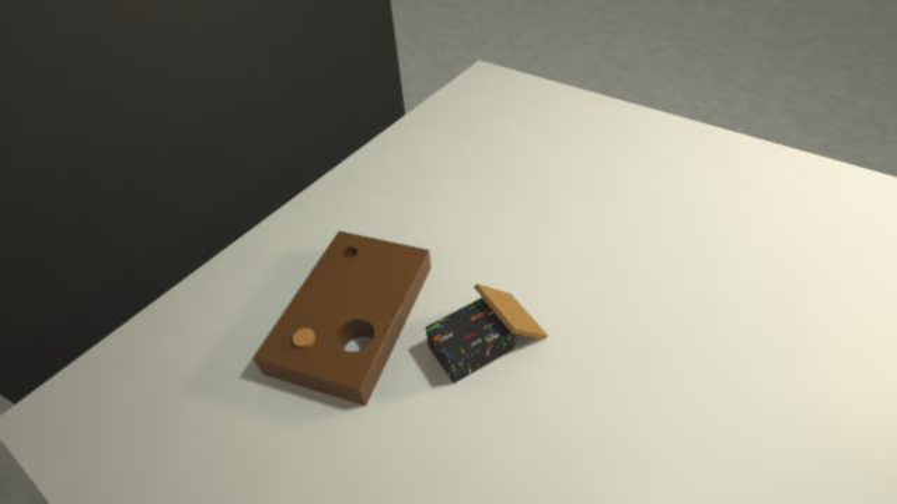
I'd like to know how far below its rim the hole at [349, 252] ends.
0.012 m
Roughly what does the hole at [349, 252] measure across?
0.022 m
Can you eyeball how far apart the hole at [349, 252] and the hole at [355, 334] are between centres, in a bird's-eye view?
0.137 m
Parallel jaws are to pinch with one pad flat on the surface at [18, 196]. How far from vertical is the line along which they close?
90°
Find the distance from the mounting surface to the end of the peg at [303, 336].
0.007 m
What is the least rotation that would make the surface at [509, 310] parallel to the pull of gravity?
44°
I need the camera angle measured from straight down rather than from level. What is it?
43°
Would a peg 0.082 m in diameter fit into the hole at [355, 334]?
No
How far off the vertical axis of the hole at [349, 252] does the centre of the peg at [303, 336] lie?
0.144 m
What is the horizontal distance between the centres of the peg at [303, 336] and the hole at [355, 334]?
0.060 m
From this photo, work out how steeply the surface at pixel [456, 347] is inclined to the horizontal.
0°
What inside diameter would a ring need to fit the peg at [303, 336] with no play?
0.025 m
